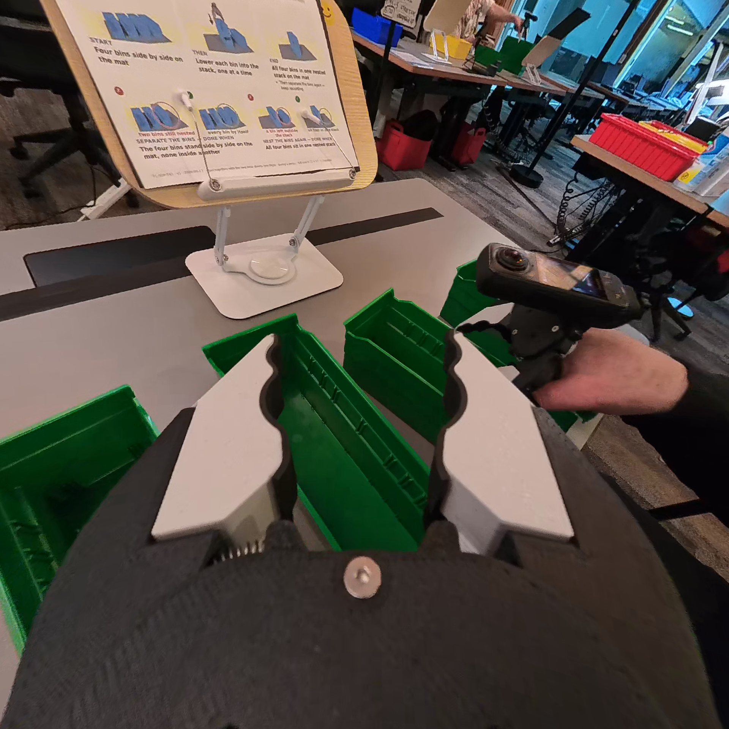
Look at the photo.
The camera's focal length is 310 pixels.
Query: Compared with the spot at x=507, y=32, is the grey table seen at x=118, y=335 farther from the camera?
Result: no
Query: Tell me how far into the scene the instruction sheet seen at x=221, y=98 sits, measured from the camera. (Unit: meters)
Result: approx. 0.337 m
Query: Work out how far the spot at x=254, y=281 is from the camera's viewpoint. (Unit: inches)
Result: approx. 19.7 in
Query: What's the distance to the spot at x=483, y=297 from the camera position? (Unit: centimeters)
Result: approx. 48.6 cm
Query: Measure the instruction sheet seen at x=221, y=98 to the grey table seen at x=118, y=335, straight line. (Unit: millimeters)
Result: approx. 305 mm
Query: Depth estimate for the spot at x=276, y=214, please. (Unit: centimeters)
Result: approx. 64.1 cm
